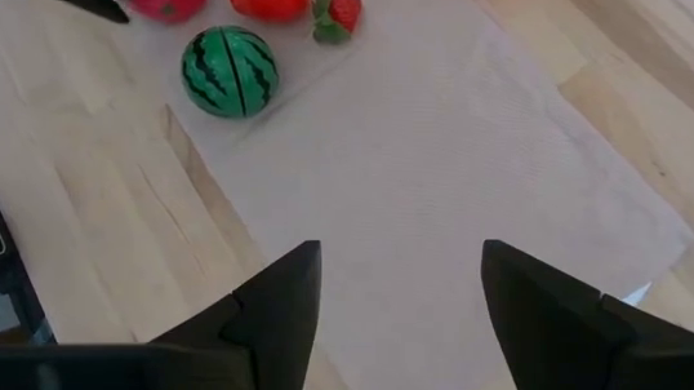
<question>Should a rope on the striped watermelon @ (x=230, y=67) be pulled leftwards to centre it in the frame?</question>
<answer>no</answer>
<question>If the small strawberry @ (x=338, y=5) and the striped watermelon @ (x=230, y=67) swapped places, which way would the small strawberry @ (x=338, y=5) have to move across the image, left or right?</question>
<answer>left</answer>
